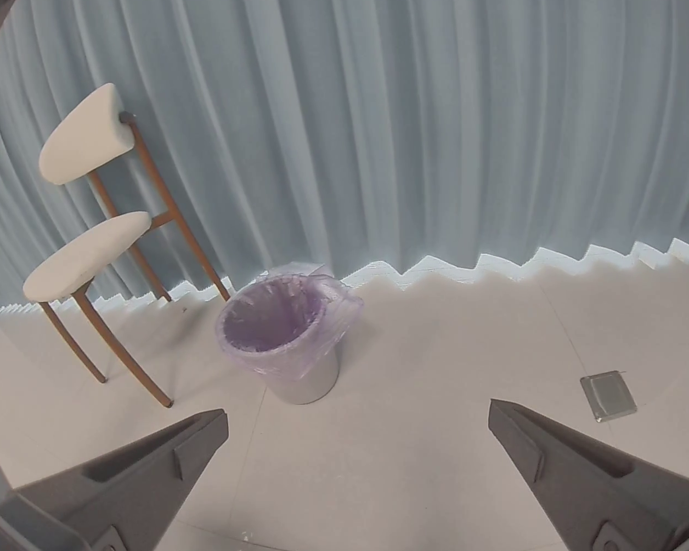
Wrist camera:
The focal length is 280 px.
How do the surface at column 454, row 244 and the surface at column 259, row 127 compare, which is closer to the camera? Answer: The surface at column 259, row 127 is closer.
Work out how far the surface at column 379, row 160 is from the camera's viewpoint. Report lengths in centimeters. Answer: About 74.8 cm.
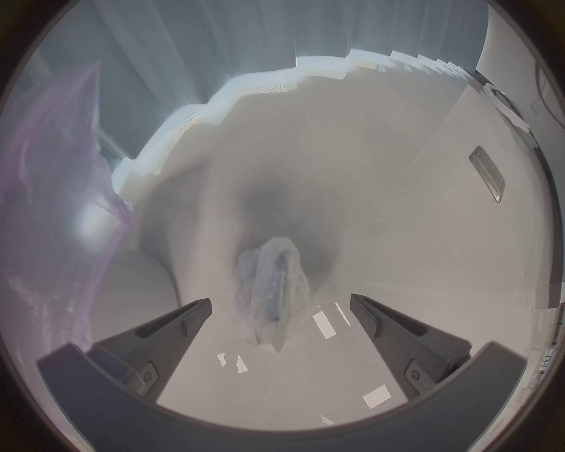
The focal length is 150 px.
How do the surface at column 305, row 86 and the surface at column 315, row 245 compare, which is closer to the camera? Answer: The surface at column 315, row 245 is closer.
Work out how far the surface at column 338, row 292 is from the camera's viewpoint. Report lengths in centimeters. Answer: About 16.9 cm.
